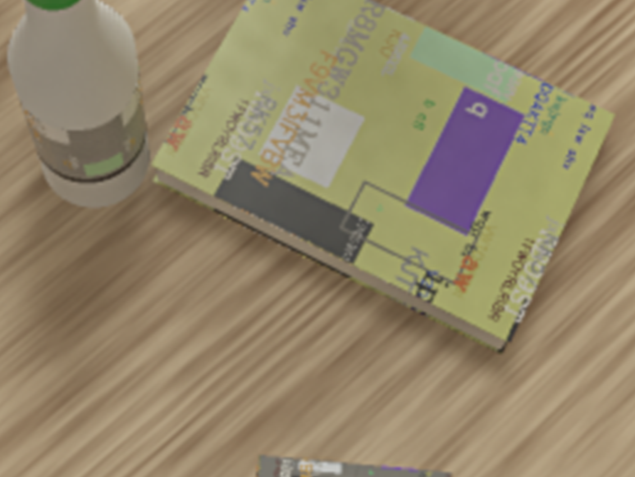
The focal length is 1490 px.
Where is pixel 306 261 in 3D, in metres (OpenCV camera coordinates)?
(-0.006, 0.013, 0.817)

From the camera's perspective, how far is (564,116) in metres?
0.822

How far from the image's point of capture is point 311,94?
81.8 centimetres

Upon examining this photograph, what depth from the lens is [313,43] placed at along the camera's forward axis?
2.713 feet

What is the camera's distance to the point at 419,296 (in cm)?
78.7

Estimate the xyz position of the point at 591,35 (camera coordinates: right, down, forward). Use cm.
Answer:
(16.1, -11.9, 86.8)

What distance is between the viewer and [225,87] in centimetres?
81.6

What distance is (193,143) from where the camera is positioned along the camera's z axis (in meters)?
0.805

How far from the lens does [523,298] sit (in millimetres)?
789

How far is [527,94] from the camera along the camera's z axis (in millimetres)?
825

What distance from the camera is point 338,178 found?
80.4 cm
